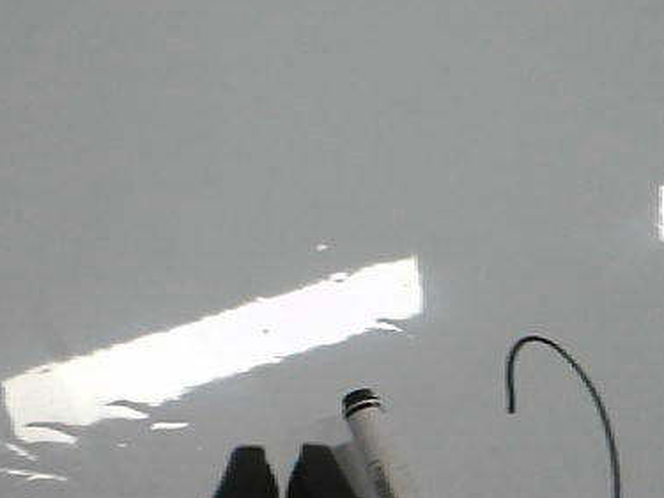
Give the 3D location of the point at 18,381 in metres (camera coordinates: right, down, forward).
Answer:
(-0.119, 0.050, 0.325)

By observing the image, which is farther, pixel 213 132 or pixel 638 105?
pixel 638 105

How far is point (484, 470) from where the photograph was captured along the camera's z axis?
1.147ft

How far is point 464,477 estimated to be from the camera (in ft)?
1.135

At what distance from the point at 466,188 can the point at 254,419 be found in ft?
0.550

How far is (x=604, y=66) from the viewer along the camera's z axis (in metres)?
0.523

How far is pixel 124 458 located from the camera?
31.8cm

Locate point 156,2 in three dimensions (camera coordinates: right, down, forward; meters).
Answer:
(-0.093, -0.130, 0.461)

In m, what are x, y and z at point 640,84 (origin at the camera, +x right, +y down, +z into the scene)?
(0.177, -0.095, 0.521)

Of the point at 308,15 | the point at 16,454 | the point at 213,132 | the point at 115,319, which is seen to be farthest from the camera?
the point at 308,15

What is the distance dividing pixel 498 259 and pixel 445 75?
12.2 centimetres

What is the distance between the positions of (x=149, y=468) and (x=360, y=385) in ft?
0.302

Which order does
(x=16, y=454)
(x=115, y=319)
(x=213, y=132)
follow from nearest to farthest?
(x=16, y=454) < (x=115, y=319) < (x=213, y=132)

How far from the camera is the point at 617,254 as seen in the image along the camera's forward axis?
0.435 m

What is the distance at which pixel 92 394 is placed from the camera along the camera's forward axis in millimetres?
330

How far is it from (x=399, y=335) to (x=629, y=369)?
0.105 meters

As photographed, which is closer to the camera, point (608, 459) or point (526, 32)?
point (608, 459)

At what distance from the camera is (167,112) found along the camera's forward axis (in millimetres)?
418

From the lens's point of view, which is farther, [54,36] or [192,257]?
[54,36]

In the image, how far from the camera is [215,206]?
0.395 m

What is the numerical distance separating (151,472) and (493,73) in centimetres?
29.7

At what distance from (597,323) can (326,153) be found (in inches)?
5.87

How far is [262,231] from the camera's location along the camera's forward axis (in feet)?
1.288
